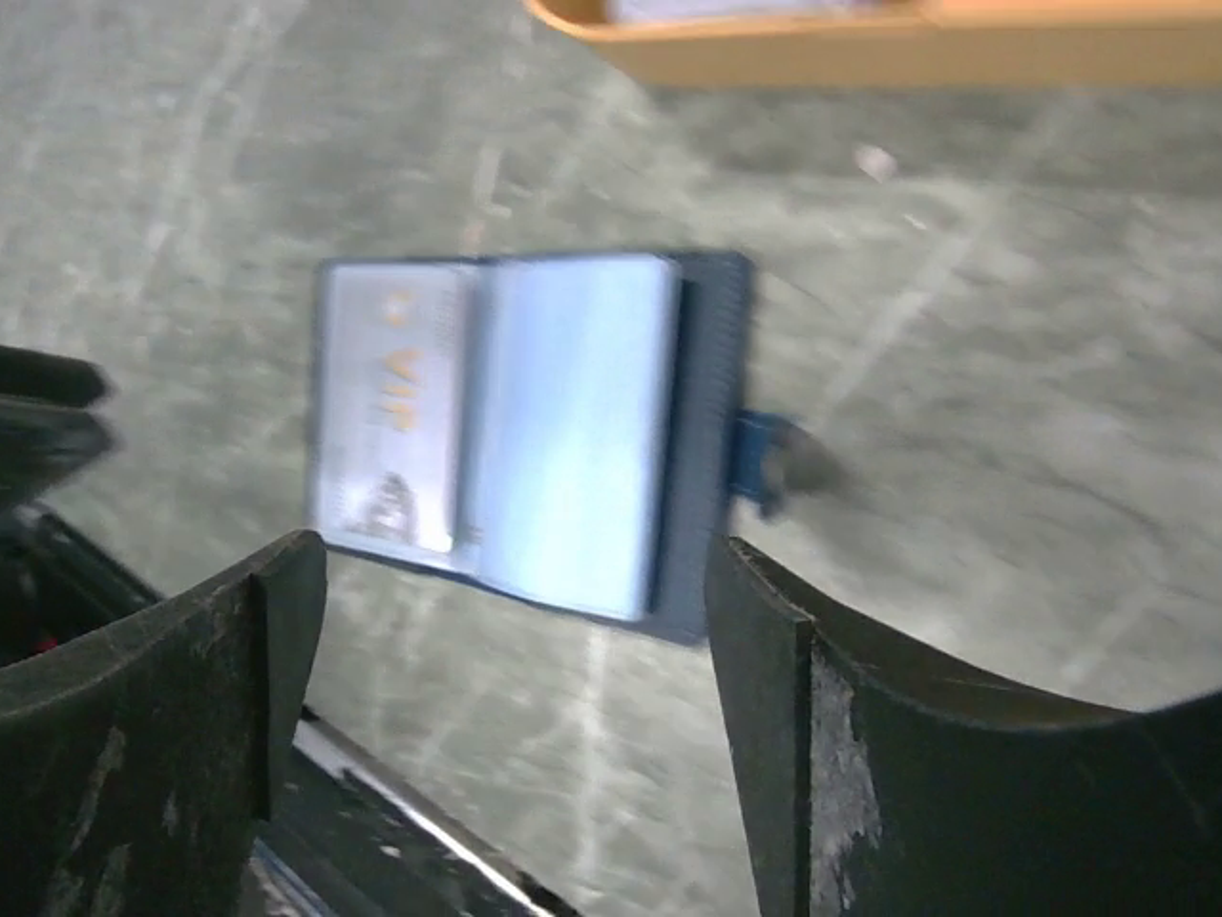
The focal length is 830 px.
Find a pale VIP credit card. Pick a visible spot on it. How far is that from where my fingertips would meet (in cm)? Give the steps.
Where the fingertips would meet: pixel (513, 559), depth ≈ 14.9 cm
Pale VIP credit card: pixel (392, 310), depth ≈ 26.8 cm
Ahead = object depth - fingertip depth = 26.8 - 14.9 = 11.9 cm
Right of the fingertips ≈ -4.4 cm
Down from the fingertips ≈ -6.5 cm
Distance = √(ahead² + right² + down²) = √(11.9² + (-4.4)² + (-6.5)²) = 14.3 cm
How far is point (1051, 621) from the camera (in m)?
0.176
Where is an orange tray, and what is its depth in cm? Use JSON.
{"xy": [921, 42], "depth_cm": 15.7}
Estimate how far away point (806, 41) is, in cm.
16.7
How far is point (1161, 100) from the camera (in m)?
0.164
